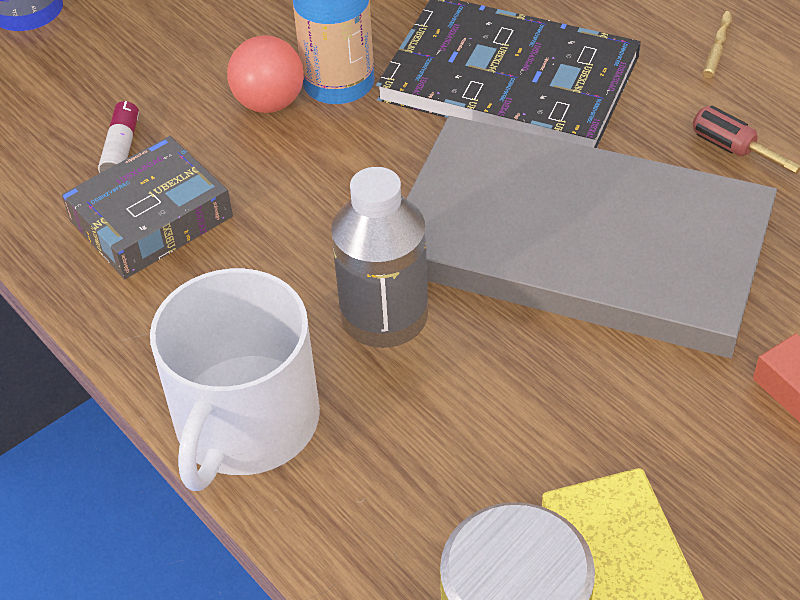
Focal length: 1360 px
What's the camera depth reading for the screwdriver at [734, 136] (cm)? It's roughly 96.4 cm from the lens.
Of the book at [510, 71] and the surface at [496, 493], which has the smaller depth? That's the surface at [496, 493].
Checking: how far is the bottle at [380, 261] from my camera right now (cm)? About 81.3 cm.
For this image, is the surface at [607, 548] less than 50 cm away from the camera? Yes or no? no
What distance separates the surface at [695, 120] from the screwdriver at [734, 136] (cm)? ~3.2 cm
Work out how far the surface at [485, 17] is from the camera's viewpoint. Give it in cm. About 106.6 cm.
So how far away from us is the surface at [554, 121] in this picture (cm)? About 98.6 cm from the camera.
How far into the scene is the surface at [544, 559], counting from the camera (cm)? Around 65.0 cm.
